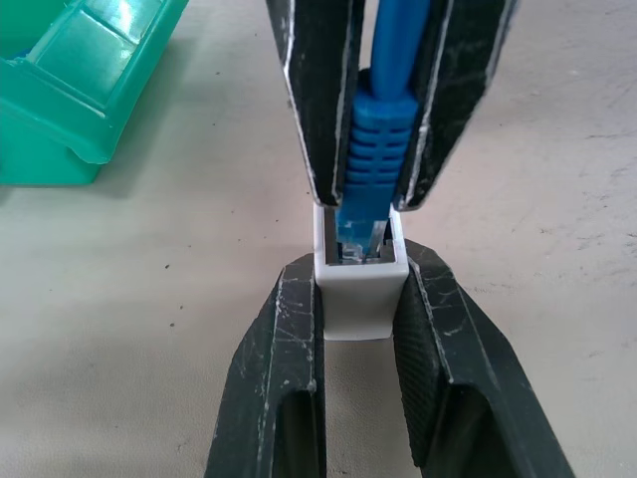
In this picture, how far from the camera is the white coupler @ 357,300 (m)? Approximately 0.081 m.
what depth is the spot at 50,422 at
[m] Approximately 0.092 m.
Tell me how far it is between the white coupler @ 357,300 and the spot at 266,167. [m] Approximately 0.065 m.
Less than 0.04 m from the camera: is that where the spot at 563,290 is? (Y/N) N.
